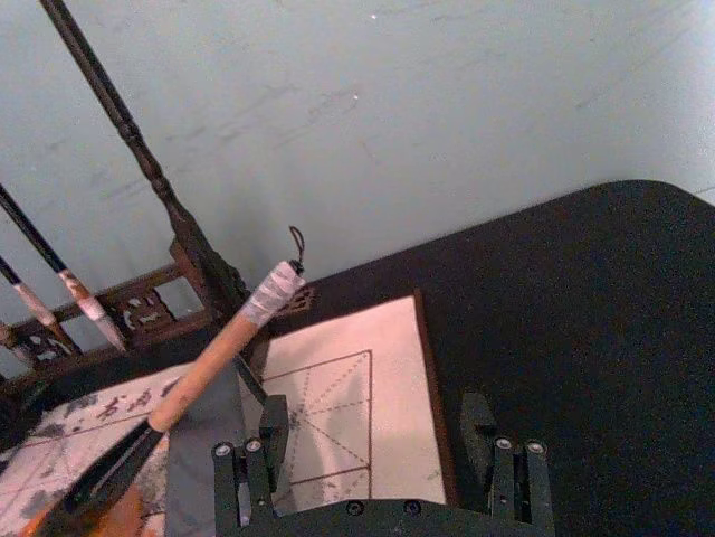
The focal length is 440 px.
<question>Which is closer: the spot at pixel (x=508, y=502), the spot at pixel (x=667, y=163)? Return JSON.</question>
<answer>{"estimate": "spot at pixel (x=508, y=502)"}</answer>
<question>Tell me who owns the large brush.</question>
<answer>Can't tell from the photo.</answer>
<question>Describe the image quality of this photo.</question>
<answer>The photo is grainy and slightly soft, with dim lighting.</answer>
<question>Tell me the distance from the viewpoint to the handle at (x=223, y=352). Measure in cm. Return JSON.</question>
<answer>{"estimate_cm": 22.2}</answer>
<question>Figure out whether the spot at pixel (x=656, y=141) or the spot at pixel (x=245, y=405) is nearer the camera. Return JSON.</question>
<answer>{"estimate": "spot at pixel (x=245, y=405)"}</answer>
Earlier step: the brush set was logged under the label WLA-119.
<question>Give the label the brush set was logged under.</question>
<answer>WLA-119</answer>
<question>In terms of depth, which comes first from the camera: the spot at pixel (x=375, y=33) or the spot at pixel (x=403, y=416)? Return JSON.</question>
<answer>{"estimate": "spot at pixel (x=403, y=416)"}</answer>
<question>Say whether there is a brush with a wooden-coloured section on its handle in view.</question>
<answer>Yes, there is.</answer>
